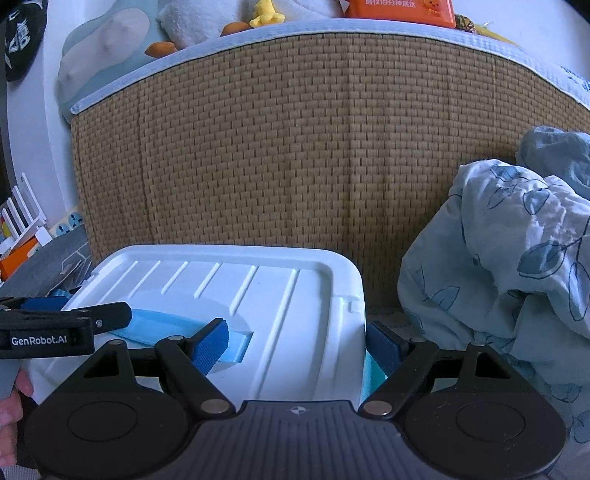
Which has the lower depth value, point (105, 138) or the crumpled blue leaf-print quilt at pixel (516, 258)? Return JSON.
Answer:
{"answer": "crumpled blue leaf-print quilt at pixel (516, 258)"}
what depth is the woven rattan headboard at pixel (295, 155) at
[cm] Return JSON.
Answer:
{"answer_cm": 34.7}
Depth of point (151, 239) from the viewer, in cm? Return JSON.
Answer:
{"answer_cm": 43.4}
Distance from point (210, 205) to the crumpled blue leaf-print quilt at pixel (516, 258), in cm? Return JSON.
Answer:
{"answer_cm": 38.4}
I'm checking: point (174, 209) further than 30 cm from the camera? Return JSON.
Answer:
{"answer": true}
